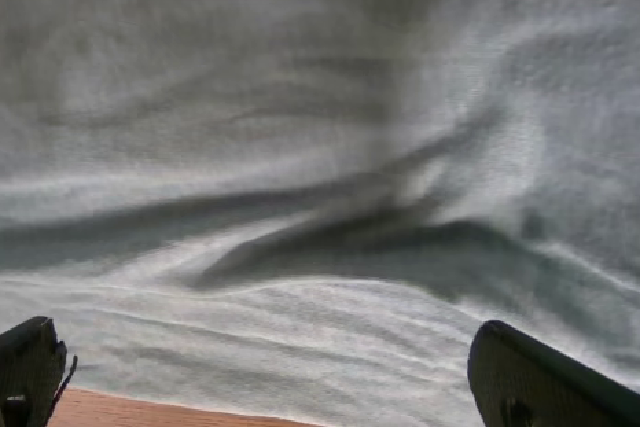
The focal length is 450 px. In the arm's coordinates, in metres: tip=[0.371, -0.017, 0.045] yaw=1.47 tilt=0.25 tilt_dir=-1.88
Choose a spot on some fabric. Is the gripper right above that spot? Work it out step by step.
Fabric: at (271, 157)
Spot straight below the gripper: (307, 226)
Offset right in the image ≈ -0.012 m
Offset up in the image ≈ 0.023 m
Image right, in the arm's axes = (cos(yaw), sin(yaw)) = (cos(1.47), sin(1.47)) = (0.101, 0.995)
Image up, in the arm's axes = (-sin(yaw), cos(yaw)) = (-0.995, 0.101)
Move = offset right × image right + offset up × image up = -0.012 × (0.101, 0.995) + 0.023 × (-0.995, 0.101) = (-0.024, -0.010) m
Goal = tip + move = (0.371, -0.017) + (-0.024, -0.010) = (0.347, -0.027) m
Length of the move = √((-0.024)² + (-0.010)²) = 0.026 m
Lined up (within 0.02 m)? 0.026 ≥ 0.02, so no
